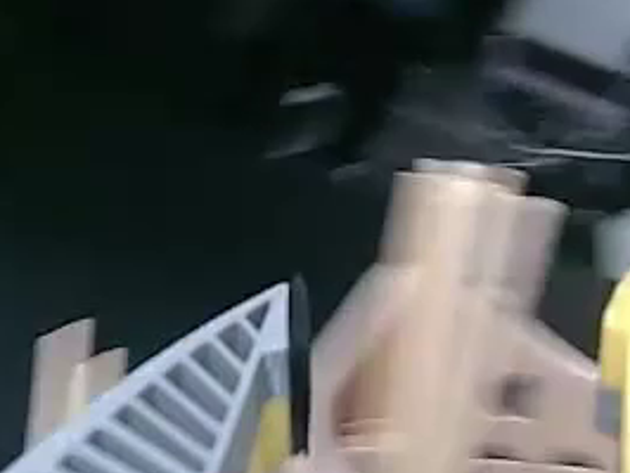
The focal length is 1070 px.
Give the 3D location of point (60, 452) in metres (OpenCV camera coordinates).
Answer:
(-0.023, 0.019, 0.101)

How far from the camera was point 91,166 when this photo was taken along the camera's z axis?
44.8 cm

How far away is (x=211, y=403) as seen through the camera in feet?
0.360

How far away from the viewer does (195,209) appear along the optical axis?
45.3cm

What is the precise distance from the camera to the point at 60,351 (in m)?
0.394

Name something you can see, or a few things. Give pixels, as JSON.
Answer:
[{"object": "chopstick tops", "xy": [441, 249]}]

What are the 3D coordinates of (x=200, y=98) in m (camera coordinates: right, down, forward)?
(-0.053, -0.064, 0.494)

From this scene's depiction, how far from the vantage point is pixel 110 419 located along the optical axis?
0.105m

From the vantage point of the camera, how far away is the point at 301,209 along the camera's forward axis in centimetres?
47.3

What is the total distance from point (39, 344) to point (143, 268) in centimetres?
5.2

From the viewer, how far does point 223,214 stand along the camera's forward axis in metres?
0.456

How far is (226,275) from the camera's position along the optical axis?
0.438 m
